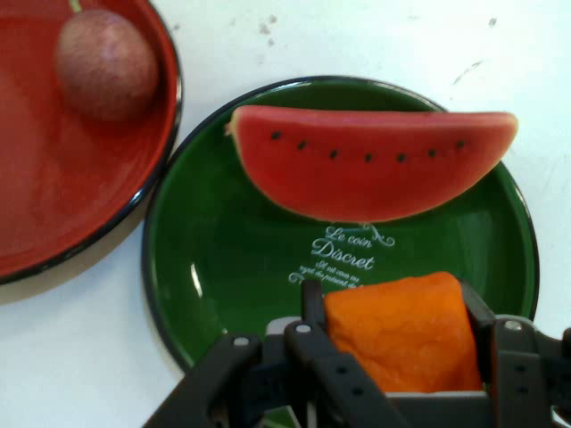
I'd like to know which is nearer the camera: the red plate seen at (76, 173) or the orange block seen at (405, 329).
Closer: the orange block
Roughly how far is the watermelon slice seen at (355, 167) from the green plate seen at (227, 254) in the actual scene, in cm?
9.7 cm
